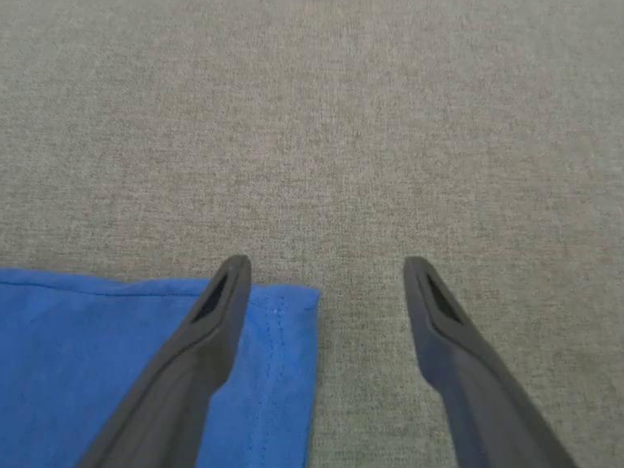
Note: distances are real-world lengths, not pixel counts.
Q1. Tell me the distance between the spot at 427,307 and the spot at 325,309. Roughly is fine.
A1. 70 mm

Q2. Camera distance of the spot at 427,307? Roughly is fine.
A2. 88 mm

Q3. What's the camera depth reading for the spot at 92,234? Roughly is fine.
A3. 166 mm

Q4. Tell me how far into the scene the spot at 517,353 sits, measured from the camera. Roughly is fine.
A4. 149 mm

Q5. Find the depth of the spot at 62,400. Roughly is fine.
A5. 138 mm

